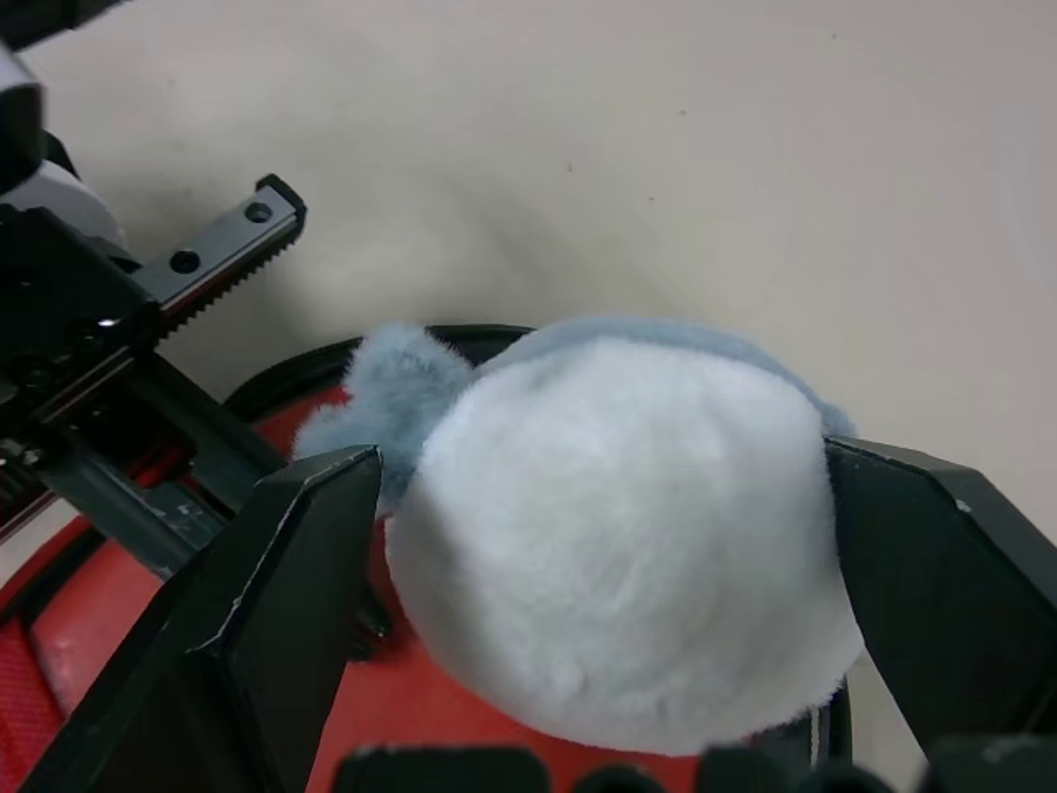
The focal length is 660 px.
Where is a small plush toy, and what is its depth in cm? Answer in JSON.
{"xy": [611, 544], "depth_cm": 8.4}
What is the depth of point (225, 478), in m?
0.123
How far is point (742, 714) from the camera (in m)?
0.088
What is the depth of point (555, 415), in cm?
8.9
